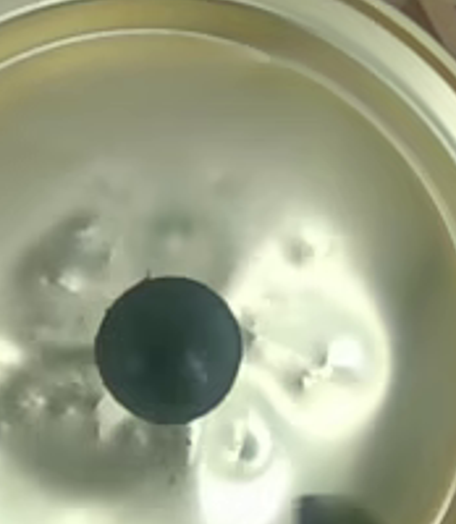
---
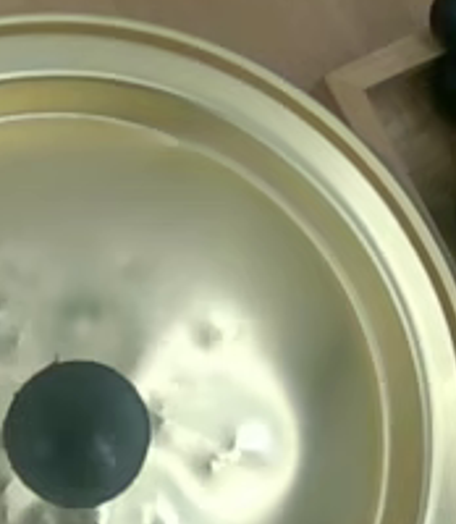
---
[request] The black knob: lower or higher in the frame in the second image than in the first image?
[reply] lower
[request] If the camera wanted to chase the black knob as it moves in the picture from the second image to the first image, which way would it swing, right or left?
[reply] right
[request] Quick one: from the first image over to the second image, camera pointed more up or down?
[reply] up
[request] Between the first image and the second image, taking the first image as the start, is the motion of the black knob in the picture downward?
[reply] yes
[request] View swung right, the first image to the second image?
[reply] yes
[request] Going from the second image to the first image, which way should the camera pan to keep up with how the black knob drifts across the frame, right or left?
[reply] right
